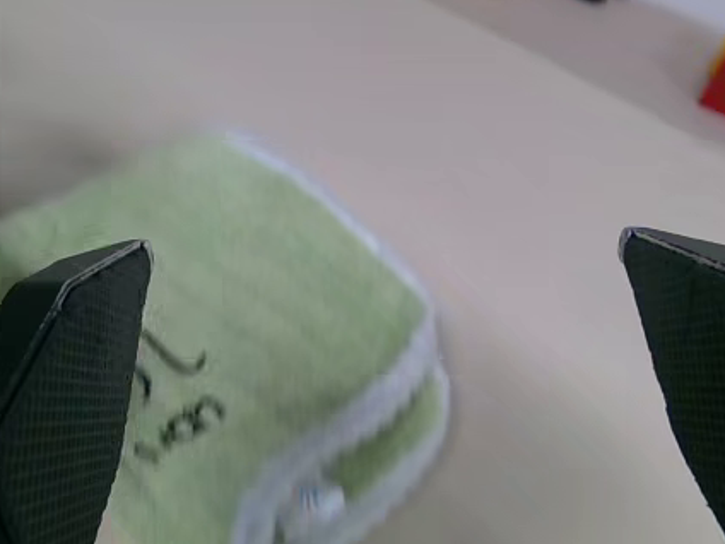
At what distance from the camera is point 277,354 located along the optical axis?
0.847ft

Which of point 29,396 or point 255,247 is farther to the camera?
point 255,247

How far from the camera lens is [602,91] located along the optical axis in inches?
18.40

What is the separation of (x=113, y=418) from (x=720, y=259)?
77mm

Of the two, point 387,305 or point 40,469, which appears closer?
point 40,469

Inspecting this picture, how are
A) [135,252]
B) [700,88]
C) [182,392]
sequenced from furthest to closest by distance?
[700,88] → [182,392] → [135,252]

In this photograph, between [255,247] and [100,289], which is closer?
[100,289]

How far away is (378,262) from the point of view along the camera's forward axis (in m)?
0.303

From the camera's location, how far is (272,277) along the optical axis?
0.285 m

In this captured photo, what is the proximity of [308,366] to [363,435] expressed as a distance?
0.033 m

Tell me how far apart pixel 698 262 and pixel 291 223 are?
23.8 cm

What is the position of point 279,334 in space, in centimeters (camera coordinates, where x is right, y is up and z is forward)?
(-3.2, -2.4, 26.5)

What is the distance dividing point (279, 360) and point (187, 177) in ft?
0.377

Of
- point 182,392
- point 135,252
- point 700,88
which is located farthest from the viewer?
point 700,88

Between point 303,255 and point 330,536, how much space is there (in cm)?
12.2

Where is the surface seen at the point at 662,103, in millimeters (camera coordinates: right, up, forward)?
(205, 116, 468)

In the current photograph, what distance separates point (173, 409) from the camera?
9.26 inches

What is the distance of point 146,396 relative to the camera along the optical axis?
0.779ft

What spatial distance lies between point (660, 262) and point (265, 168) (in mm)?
264

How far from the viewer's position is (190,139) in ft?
1.132

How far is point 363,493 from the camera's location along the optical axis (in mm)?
226

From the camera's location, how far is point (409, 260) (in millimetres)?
307

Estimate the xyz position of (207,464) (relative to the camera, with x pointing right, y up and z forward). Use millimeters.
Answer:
(-51, -63, 224)
